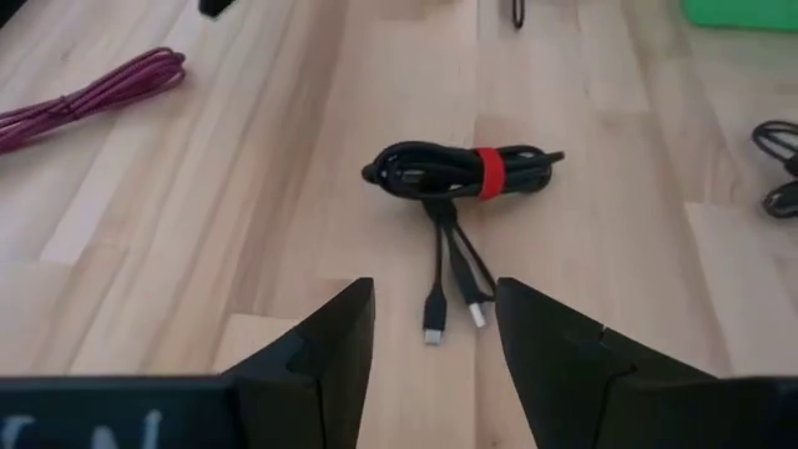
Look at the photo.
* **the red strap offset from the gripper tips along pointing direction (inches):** 5.2
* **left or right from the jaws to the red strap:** right
